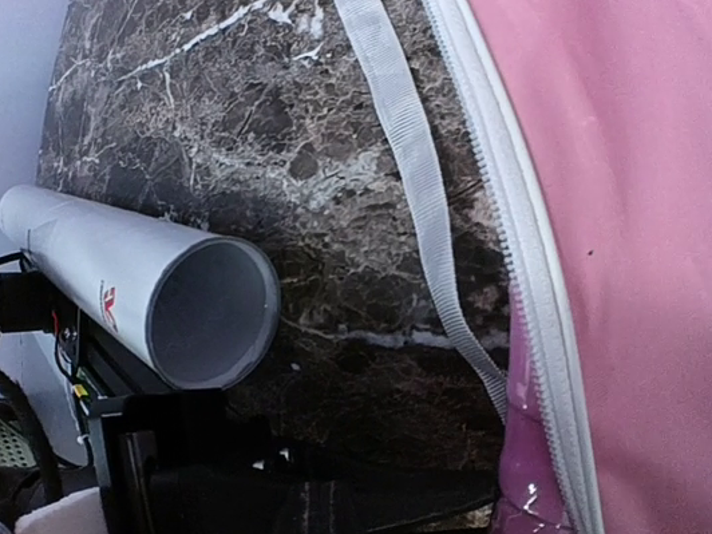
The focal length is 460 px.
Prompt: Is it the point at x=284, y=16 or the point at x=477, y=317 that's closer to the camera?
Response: point at x=477, y=317

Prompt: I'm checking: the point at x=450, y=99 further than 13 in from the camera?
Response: nope

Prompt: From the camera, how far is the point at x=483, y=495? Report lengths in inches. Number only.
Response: 4.3

